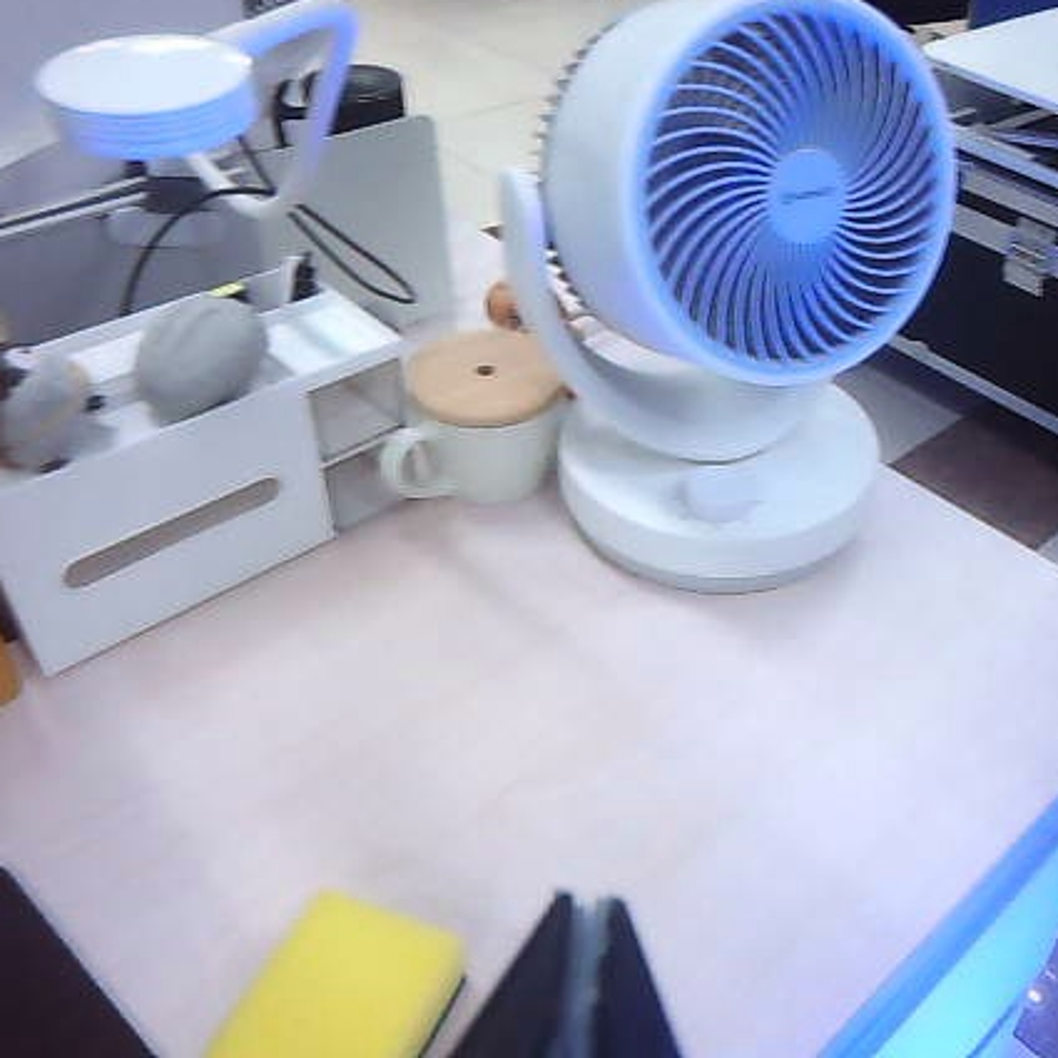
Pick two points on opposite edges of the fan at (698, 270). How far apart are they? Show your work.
Real size ~ 22.1 cm
Edge pixels: (506, 212), (894, 331)
Size in the image = sqrt((894 - 506)**2 + (331 - 212)**2) = 406 px
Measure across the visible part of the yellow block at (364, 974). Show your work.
Real size ~ 7.8 cm
Edge pixels: (260, 974), (461, 974)
Size in the image = 461 - 260 = 201 px
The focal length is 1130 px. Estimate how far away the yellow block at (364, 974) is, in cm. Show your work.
Distance = focal length * real size / size in the image = 1130 * 7.8 / 201 = 43.9 cm
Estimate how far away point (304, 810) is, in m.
0.55
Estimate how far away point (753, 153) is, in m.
0.55
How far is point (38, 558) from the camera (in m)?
0.57
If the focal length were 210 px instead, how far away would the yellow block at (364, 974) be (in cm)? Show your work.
Distance = focal length * real size / size in the image = 210 * 7.8 / 201 = 8.1 cm
